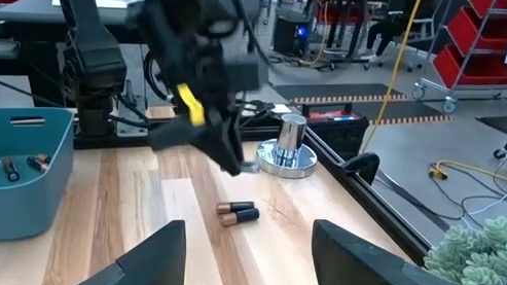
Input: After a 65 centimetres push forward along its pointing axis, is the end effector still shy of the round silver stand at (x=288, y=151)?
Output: no
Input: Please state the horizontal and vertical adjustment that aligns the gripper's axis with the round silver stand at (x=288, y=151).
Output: right by 10.4 centimetres, down by 9.1 centimetres
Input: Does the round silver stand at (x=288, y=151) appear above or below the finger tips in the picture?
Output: above
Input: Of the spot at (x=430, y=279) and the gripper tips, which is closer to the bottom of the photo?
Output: the spot at (x=430, y=279)
